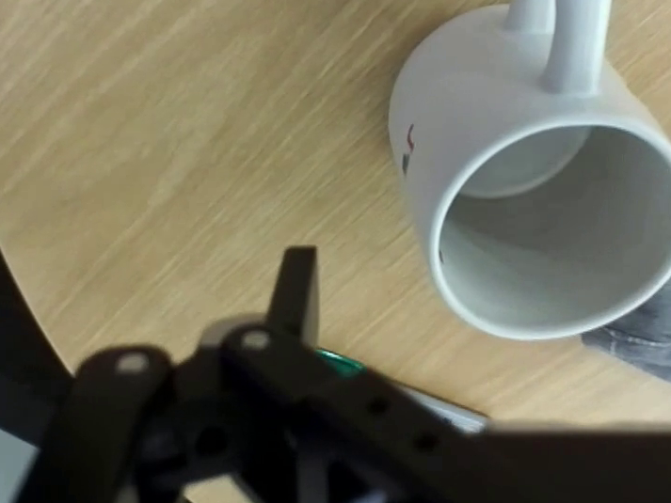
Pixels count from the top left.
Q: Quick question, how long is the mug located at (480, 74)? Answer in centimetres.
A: 13 cm
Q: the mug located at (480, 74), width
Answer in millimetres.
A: 80 mm
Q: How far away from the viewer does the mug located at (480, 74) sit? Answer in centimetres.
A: 23 cm
